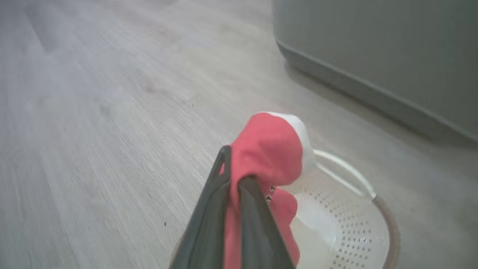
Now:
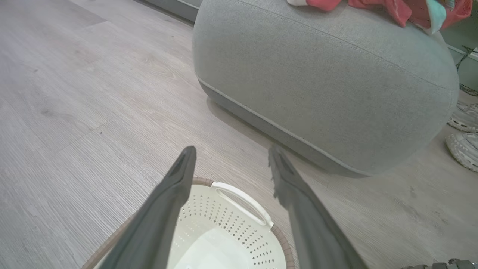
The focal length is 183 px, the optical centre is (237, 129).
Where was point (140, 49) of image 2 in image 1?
[214, 21]
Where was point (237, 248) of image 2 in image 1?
[323, 215]
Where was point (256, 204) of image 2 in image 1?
[358, 175]
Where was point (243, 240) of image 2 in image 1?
[331, 208]
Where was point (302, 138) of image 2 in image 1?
[411, 101]
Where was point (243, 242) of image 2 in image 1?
[331, 210]
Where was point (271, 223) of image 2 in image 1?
[373, 194]
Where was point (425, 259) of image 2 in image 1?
out of view
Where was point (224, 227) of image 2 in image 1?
[310, 193]
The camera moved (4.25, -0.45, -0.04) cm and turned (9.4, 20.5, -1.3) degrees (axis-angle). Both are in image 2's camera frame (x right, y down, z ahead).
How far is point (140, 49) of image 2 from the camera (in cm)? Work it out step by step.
Match in image 1: (214, 21)
Lens distortion: small
Without the rotation = (214, 21) rotated by (-9.4, -20.5, 1.3) degrees = (149, 48)
Parallax in x = 149 − 140 = 9 px, too small to triangulate
Estimated depth ≈ 82.1 cm
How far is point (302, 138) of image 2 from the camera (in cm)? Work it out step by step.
Match in image 1: (411, 101)
Lens distortion: too large to triangulate
Estimated depth ≈ 45.8 cm
